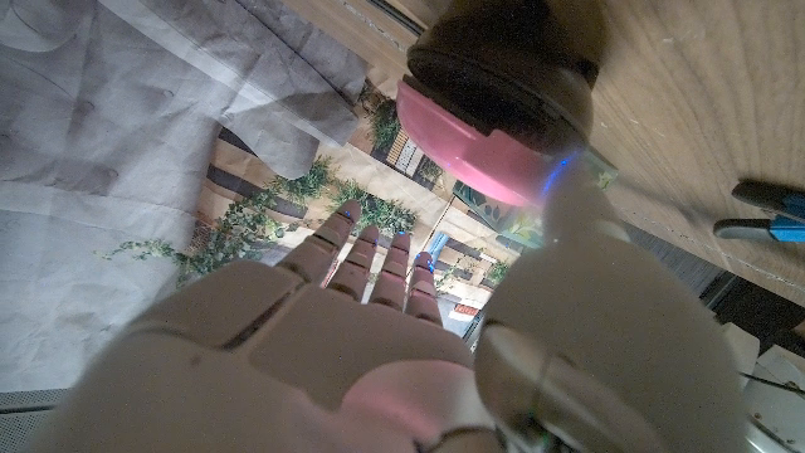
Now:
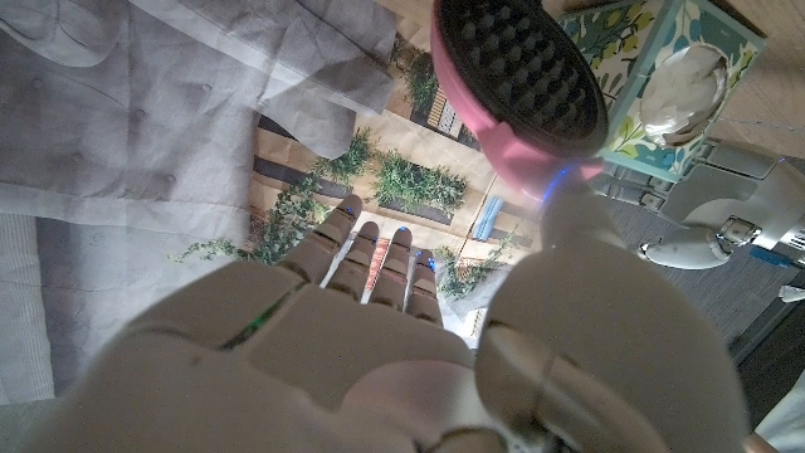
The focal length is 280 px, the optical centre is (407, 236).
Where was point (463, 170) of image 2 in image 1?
[415, 205]
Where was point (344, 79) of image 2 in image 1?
[311, 109]
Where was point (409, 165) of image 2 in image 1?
[365, 194]
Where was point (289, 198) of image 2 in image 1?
[241, 209]
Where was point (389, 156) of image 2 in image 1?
[346, 184]
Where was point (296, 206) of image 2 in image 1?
[247, 219]
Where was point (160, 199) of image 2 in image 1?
[96, 193]
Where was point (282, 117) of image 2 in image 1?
[245, 133]
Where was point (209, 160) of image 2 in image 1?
[159, 161]
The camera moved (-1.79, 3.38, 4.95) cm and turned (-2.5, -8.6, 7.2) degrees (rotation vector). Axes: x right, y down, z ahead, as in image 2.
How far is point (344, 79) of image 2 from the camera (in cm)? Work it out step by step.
Match in image 1: (311, 109)
Lens distortion: small, but non-square pixels can throw off triangulation
Depth by eye: about 52.7 cm
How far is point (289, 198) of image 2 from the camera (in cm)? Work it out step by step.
Match in image 1: (241, 209)
Lens distortion: small
Corrected for the turn = (241, 209) rotated by (2.5, 8.6, -7.2) degrees = (290, 216)
Parallax in y = 216 - 198 = 18 px
Pixels from centre = 216 - 236 = -20 px
Depth = (focal length * move down - pixels from centre * move ahead) / parallax = (280 * 3.38 - (-20) * 4.95) / 18 = (946.4 - (-99)) / 18 = 1045.4 / 18 = 58.1 cm
